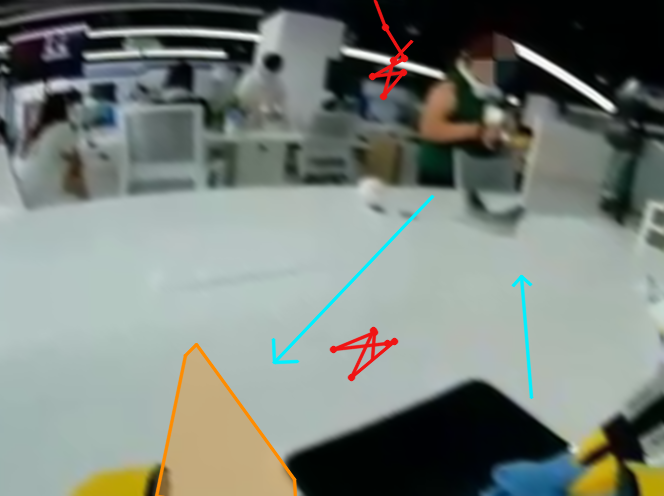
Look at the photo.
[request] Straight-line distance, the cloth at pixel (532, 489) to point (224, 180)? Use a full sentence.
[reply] As the crow flies, the cloth at pixel (532, 489) to point (224, 180) is 273.4 cm.
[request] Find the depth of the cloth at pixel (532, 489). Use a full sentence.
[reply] The cloth at pixel (532, 489) lies at roughly 21.8 cm from the camera.
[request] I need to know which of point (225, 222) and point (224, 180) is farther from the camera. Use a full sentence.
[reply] Seen from the camera, of point (225, 222) and point (224, 180) the further one is point (224, 180).
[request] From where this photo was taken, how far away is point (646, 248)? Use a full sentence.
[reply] The picture puts point (646, 248) at a depth of 115.0 cm.
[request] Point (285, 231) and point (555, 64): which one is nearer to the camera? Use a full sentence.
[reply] The nearer to the camera, of point (285, 231) and point (555, 64), is point (285, 231).
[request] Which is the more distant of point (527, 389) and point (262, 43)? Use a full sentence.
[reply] Between point (527, 389) and point (262, 43), the object deeper in the scene is point (262, 43).
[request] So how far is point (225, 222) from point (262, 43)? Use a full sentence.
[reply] The distance separating point (225, 222) and point (262, 43) is roughly 581.3 cm.
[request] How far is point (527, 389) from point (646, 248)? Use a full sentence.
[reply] The real-world distance between point (527, 389) and point (646, 248) is approximately 125.0 cm.
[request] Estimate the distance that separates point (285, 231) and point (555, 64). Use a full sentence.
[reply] The distance from point (285, 231) to point (555, 64) is 536.7 cm.
